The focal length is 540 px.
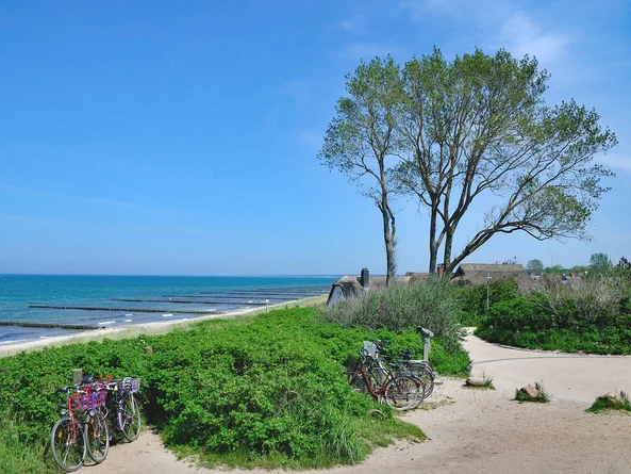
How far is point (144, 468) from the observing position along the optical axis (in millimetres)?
6088

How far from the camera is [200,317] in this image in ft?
131

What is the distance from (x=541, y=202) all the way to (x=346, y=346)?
1808cm

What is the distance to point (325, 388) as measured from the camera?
22.4 feet

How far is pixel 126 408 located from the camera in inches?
274

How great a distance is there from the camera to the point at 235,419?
21.1ft

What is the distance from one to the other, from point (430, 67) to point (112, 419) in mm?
21605

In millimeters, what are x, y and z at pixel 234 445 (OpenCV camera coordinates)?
(-942, 2430, 6300)

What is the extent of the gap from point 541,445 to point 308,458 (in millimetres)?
3063

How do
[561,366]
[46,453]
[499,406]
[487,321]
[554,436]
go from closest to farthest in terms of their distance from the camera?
[46,453] < [554,436] < [499,406] < [561,366] < [487,321]

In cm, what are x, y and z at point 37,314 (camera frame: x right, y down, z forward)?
(-2391, 669, 4660)

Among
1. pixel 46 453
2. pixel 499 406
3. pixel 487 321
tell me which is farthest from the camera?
pixel 487 321

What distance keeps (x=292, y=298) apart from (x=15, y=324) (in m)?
42.7

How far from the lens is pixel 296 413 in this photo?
21.5ft

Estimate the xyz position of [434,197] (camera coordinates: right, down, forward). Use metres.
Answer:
(5.59, -1.85, 25.34)

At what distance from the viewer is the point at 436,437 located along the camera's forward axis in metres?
7.29

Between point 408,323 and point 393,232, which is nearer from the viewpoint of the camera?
point 408,323

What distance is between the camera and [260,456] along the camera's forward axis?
6.14 metres

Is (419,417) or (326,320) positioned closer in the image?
(419,417)

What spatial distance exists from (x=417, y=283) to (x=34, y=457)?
38.4 feet

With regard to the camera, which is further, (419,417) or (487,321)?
(487,321)

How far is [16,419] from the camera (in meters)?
6.44

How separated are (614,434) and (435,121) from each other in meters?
18.9
